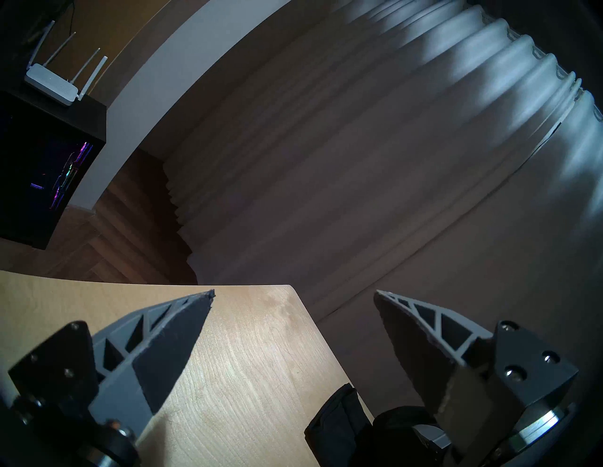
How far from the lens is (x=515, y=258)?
2.739ft

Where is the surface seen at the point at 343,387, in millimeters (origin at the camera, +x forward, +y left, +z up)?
(433, -93, -314)

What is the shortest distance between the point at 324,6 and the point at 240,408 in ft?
7.657

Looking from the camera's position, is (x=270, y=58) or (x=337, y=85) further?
(x=270, y=58)

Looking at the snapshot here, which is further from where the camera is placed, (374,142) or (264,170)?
(264,170)

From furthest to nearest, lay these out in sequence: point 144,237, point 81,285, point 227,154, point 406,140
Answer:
1. point 227,154
2. point 144,237
3. point 406,140
4. point 81,285

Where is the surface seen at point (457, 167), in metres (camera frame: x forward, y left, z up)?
(0.987, -0.743, 0.300)

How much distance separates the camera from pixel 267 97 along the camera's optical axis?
61.16 inches

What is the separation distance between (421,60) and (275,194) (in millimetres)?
1182

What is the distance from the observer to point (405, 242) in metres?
1.008

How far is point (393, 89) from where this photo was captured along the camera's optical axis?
1.192m

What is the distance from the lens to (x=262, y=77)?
5.348 ft

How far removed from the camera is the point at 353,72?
4.341 ft

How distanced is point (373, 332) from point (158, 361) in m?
1.072

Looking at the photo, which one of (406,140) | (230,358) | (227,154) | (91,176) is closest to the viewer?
(230,358)

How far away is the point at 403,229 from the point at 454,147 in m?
0.476

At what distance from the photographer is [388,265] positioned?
39.89 inches

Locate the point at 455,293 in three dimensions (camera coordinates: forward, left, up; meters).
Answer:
(0.905, -0.672, -0.260)

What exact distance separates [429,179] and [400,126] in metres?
0.328

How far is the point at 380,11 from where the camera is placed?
1365mm

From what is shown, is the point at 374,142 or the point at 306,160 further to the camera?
the point at 306,160

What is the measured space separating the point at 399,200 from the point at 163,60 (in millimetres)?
1138

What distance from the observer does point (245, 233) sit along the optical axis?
1.344 metres
